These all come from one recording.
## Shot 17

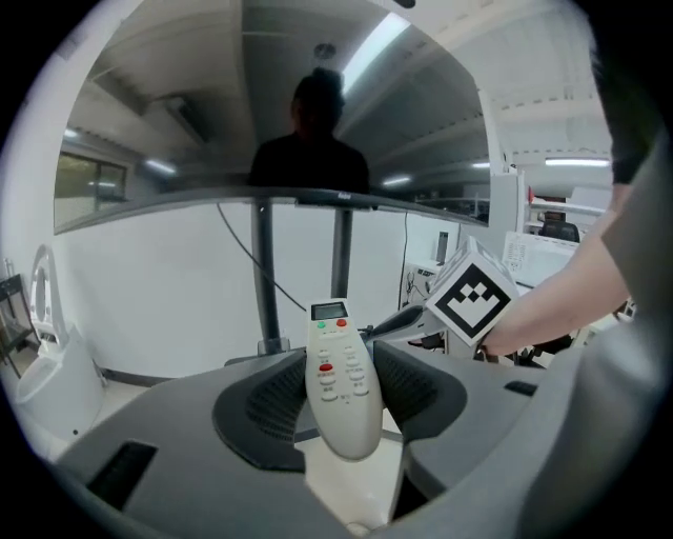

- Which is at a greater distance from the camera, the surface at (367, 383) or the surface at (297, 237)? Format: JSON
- {"result": "surface at (297, 237)"}
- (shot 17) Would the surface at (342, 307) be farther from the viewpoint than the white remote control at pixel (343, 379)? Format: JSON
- {"result": true}
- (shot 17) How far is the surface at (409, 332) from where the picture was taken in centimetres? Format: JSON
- {"result_cm": 17.5}
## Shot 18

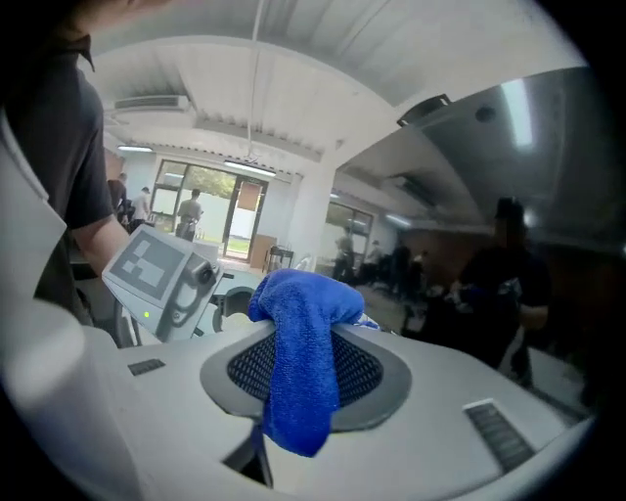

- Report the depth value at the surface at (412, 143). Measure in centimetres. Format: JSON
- {"result_cm": 36.2}
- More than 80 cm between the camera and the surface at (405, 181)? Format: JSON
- {"result": false}
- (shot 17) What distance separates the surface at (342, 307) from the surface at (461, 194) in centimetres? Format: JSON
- {"result_cm": 45.5}
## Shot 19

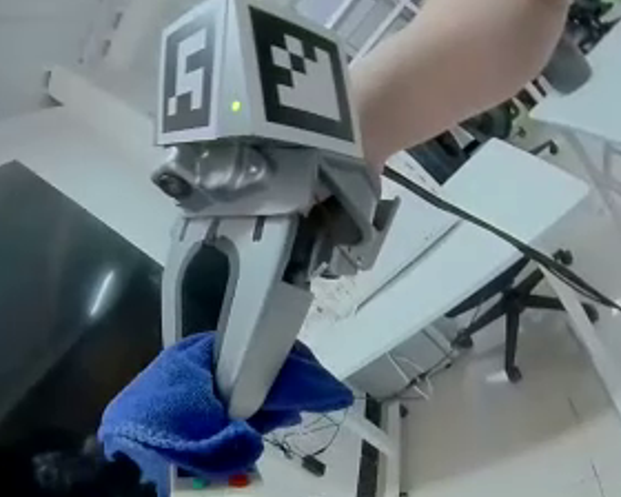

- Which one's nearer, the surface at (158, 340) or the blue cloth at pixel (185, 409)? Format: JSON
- {"result": "blue cloth at pixel (185, 409)"}
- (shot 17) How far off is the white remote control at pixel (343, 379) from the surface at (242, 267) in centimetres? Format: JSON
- {"result_cm": 74.3}
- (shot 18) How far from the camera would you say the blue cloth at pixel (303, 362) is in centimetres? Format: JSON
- {"result_cm": 8.1}
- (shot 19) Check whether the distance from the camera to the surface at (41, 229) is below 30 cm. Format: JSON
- {"result": false}
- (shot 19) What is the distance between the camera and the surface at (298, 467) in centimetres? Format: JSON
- {"result_cm": 108.5}
